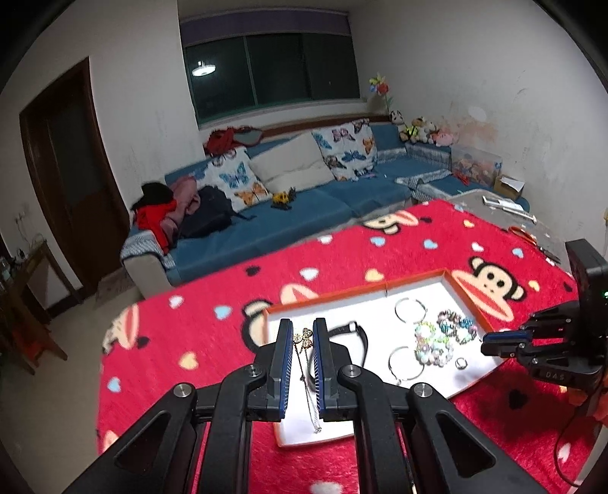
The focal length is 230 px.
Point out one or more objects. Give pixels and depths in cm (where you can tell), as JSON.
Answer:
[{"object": "gold flower pendant", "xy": [306, 334]}, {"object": "blue sofa", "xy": [304, 220], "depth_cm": 127.7}]

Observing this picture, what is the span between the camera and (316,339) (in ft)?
0.332

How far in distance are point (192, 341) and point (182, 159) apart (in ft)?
5.713

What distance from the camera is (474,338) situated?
10.31 inches

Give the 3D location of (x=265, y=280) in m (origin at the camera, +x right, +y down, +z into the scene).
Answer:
(-0.072, 0.029, 0.422)

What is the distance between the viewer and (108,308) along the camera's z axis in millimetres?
1458

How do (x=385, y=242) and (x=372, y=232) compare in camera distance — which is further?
(x=372, y=232)

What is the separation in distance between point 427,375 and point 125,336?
20.30 inches

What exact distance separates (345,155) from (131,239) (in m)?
1.664

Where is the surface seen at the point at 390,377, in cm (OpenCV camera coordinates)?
(10.5, 13.9, 24.8)

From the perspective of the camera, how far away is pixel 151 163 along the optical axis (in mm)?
1425

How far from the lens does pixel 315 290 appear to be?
0.386 metres

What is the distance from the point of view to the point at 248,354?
11.95 inches

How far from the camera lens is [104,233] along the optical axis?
153.9 centimetres

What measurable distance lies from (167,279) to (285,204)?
2.770 ft

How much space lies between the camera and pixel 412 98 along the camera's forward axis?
5.834 ft

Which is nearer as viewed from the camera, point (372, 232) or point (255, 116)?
point (372, 232)
